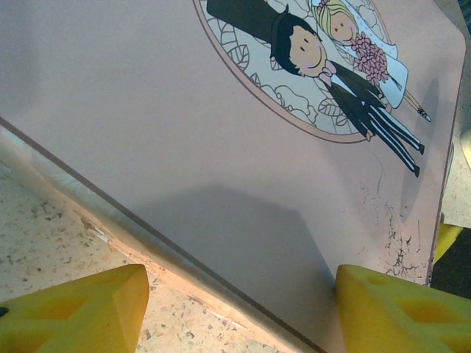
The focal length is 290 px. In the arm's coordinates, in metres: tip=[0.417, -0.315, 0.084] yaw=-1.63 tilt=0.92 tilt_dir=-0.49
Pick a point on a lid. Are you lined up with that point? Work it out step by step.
Lid: pixel (220, 147)
Where the gripper would land if lowered straight down: (239, 281)
Gap right in the image: about -0.014 m
Gap up in the image: about 0.039 m
Image right, in the arm's axes = (cos(yaw), sin(yaw)) = (cos(-1.63), sin(-1.63)) = (-0.059, -0.998)
Image up, in the arm's axes = (-sin(yaw), cos(yaw)) = (0.998, -0.059)
Move = gap right * image right + gap up * image up = -0.014 * (-0.059, -0.998) + 0.039 * (0.998, -0.059) = (0.040, 0.012) m
New position = tip + move = (0.417, -0.315) + (0.040, 0.012) = (0.457, -0.303) m
Distance to move = sqrt(0.040^2 + 0.012^2) = 0.042 m
Lined up (within 0.02 m)? 0.042 >= 0.02, so no
